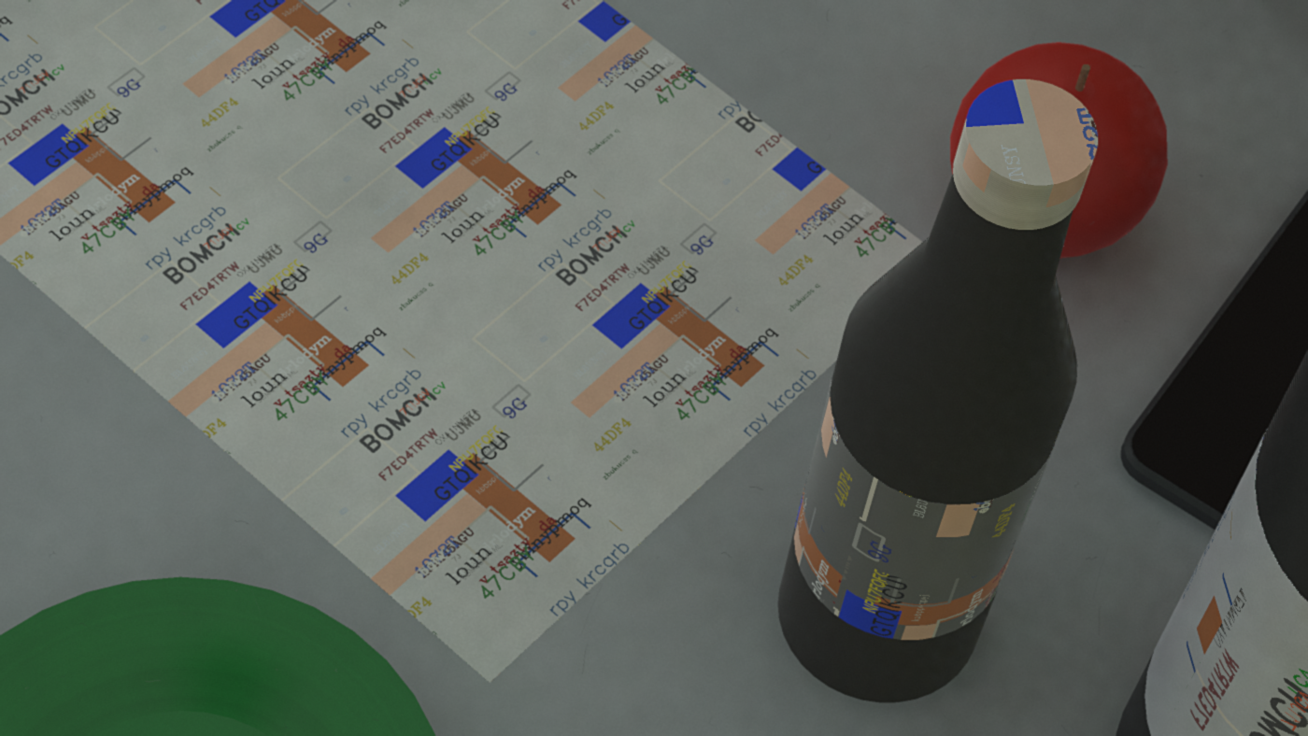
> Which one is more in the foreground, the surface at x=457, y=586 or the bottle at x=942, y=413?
The bottle at x=942, y=413 is the nearer one.
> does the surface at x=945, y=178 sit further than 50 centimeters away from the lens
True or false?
true
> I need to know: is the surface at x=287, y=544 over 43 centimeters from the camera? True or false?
true
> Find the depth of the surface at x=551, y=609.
80.8 centimeters from the camera.
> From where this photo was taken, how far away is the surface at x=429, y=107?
90.4 centimeters or so.
